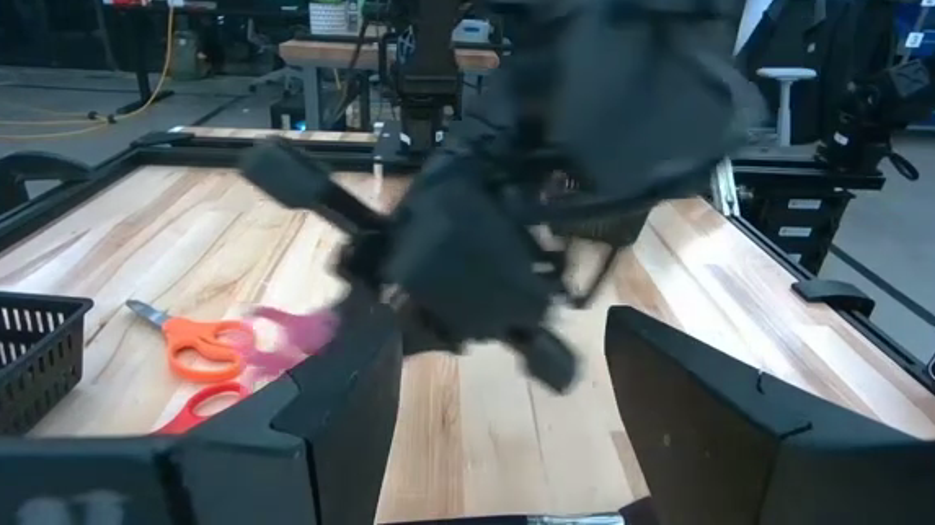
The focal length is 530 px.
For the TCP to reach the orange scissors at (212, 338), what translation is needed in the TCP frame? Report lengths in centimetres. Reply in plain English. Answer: 18.6 cm to the left, 13.5 cm down and 22.1 cm forward to reach the orange scissors at (212, 338).
